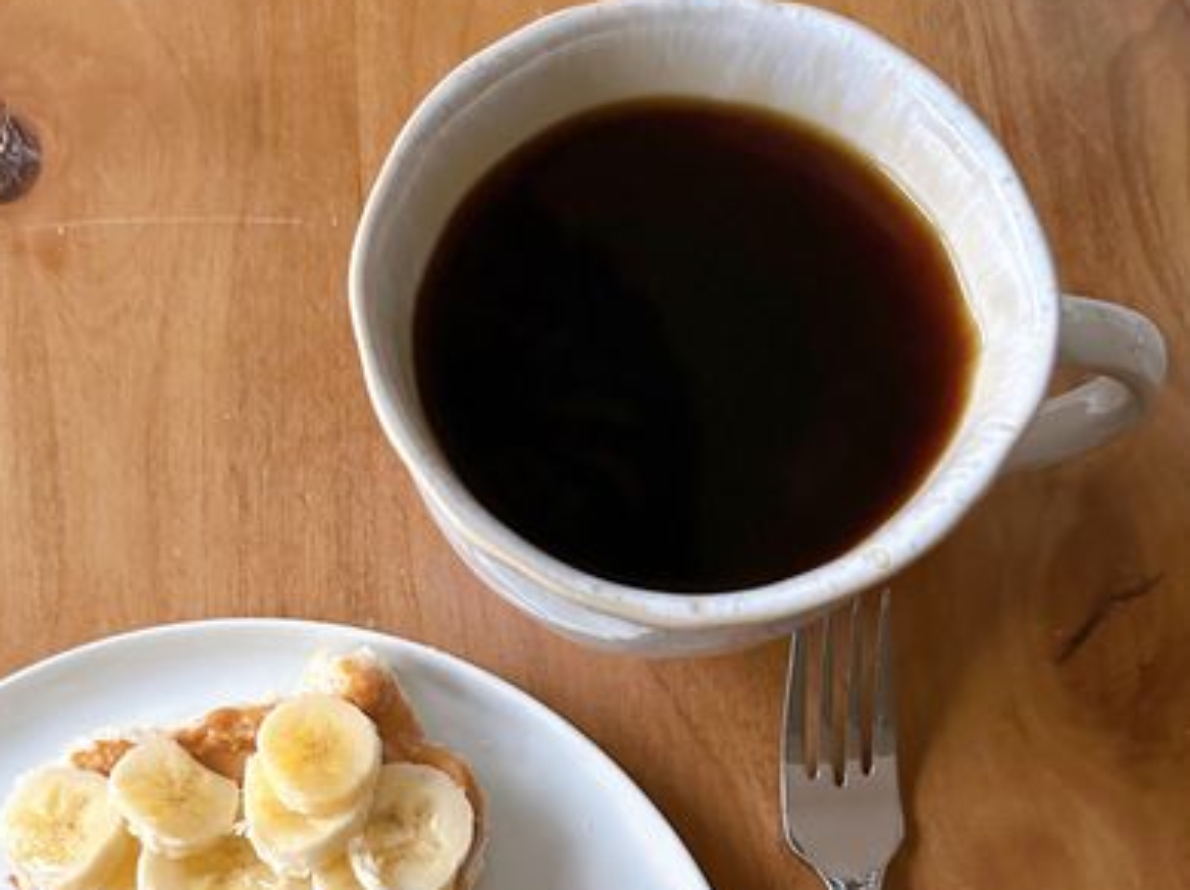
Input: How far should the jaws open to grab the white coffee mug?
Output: Roughly 0.118 metres.
